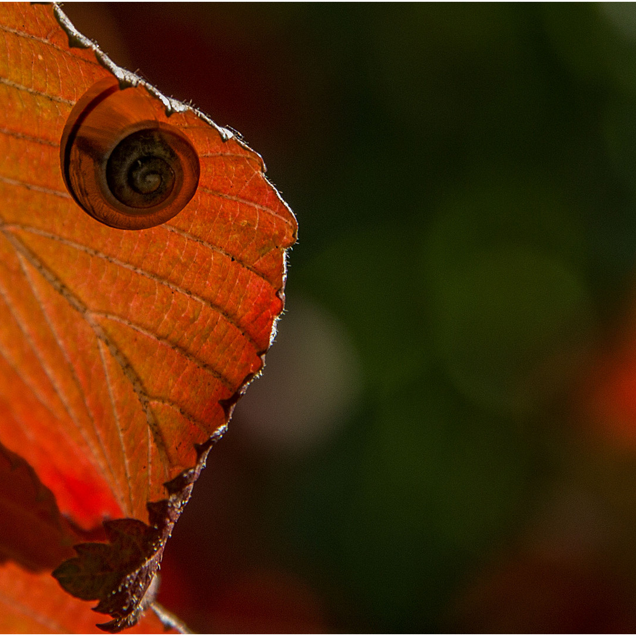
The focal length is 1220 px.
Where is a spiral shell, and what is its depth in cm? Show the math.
Location: (126, 158)
Opposite edges: (83, 95), (167, 219)
Apparent span = √((167 − 83)² + (219 − 95)²) = 150 px
Real span ≈ 1.5 cm
Distance from the camera = focal length × real span / apparent span = 1220 × 1.5 / 150 = 12.2 cm
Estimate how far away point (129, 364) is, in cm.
12.7
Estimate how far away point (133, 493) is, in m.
0.13
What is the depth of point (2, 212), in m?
0.13
